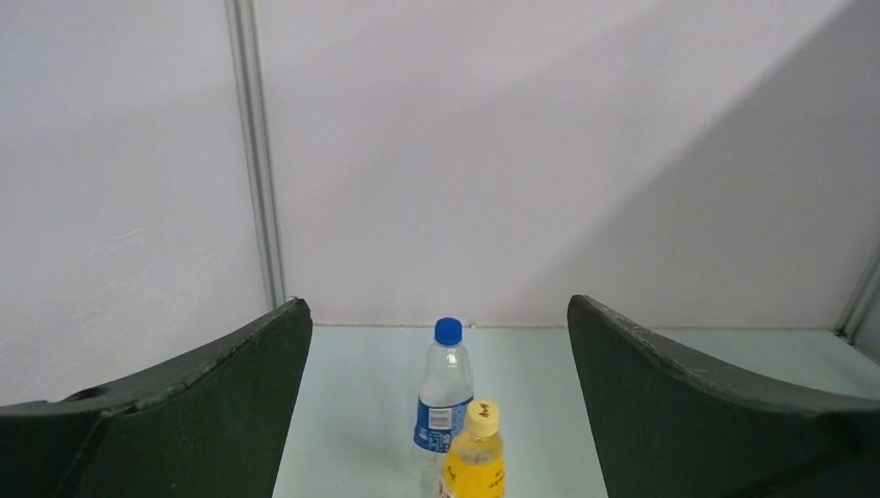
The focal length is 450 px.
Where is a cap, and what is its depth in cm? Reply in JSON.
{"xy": [484, 414], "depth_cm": 39.1}
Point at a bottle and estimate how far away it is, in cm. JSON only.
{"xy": [471, 476], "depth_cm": 40.1}
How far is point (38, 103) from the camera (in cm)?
32.3
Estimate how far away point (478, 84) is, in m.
0.72
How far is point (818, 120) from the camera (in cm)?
77.0
